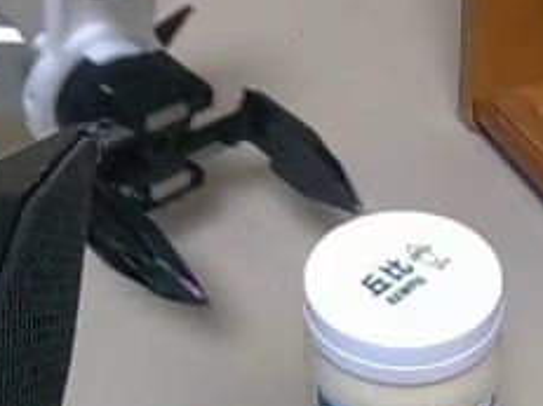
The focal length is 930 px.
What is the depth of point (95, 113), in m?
0.35
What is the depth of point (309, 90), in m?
0.49
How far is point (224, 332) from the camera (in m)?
0.35
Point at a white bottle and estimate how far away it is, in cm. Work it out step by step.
Position in the image: (400, 285)
Opposite edges: (311, 357), (497, 357)
Span in the image = 497 - 311 = 186 px
True span: about 4.7 cm
Distance from the camera = focal length * true span / span in the image = 930 * 4.7 / 186 = 23.5 cm
